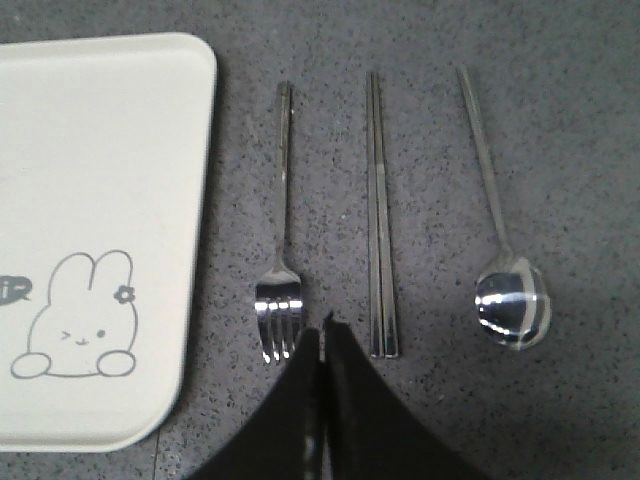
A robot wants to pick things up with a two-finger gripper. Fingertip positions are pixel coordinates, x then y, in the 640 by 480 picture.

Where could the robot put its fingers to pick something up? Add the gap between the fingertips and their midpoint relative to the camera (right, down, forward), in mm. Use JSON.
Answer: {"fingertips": [[237, 300], [322, 294]], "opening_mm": 46, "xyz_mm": [-20, 37, 265]}

